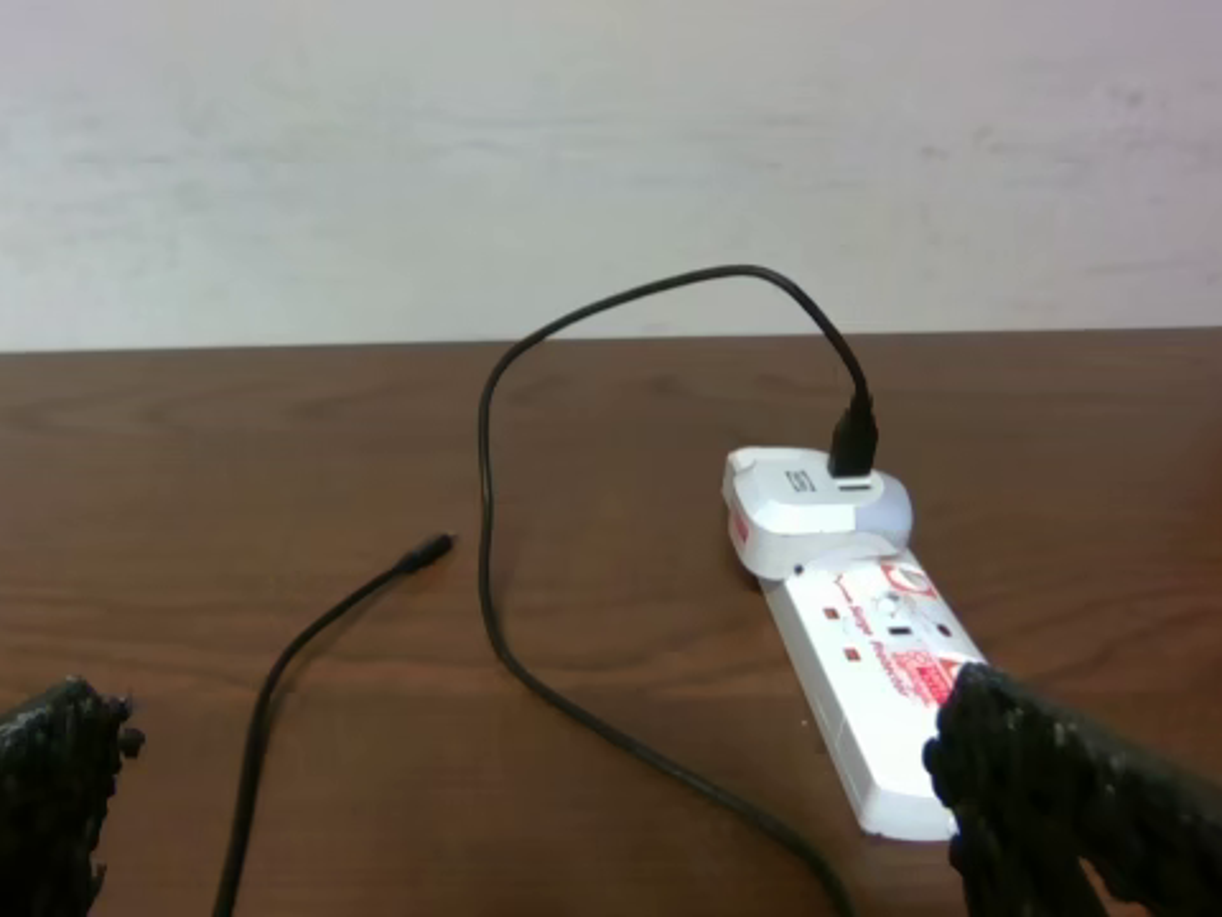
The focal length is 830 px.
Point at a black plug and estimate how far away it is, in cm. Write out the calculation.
Pixel: (856, 429)
Edges: (848, 477), (862, 394)
Size in pixels = √((862 − 848)² + (477 − 394)²) = 84 px
True size ≈ 3.5 cm
Depth = focal length × true size ÷ size in pixels = 830 × 3.5 ÷ 84 = 34.6 cm
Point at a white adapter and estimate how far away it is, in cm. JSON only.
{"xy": [879, 645], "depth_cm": 30.7}
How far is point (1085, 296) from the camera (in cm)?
60.9
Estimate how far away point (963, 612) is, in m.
0.36
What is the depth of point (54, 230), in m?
0.58
